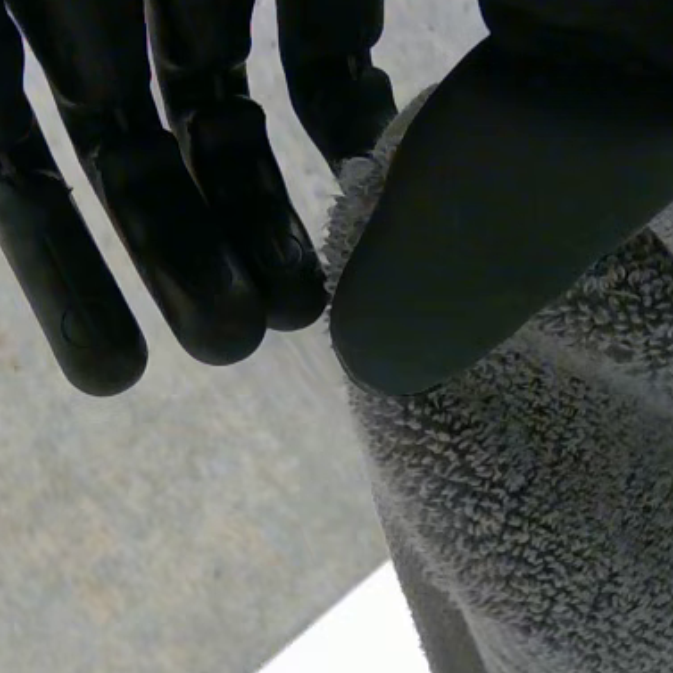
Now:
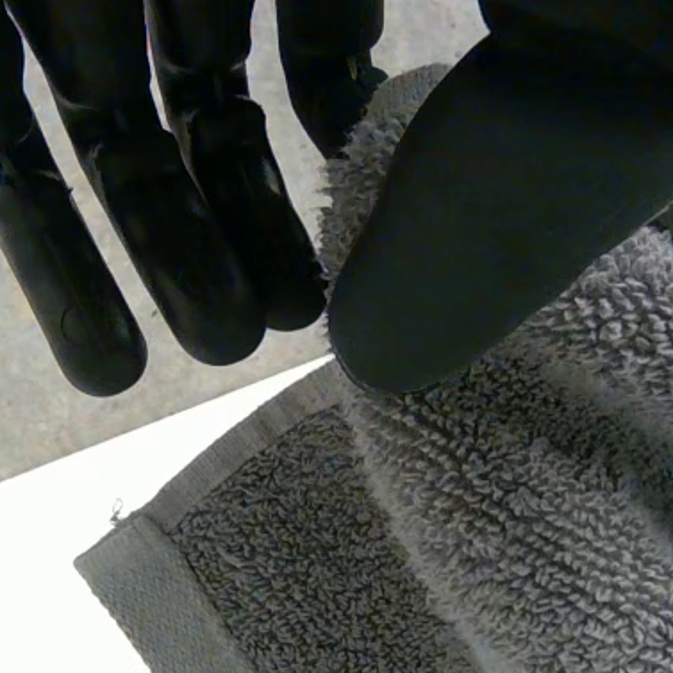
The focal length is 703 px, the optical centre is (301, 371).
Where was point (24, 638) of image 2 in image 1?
out of view
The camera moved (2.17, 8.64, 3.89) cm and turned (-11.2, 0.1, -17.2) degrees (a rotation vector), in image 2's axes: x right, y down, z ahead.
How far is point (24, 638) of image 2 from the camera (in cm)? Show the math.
Same point in image 1: out of view, so can't triangulate
Depth ~ 36.0 cm
